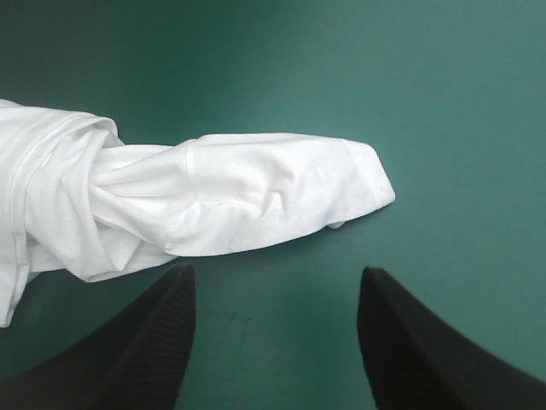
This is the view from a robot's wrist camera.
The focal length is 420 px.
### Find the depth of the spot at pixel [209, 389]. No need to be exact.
Depth: 331mm.

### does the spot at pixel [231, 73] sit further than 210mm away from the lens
yes

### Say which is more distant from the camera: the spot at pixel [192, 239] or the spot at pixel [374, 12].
The spot at pixel [374, 12] is further.

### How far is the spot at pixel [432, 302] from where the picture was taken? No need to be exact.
The camera is 329mm from the spot at pixel [432, 302].

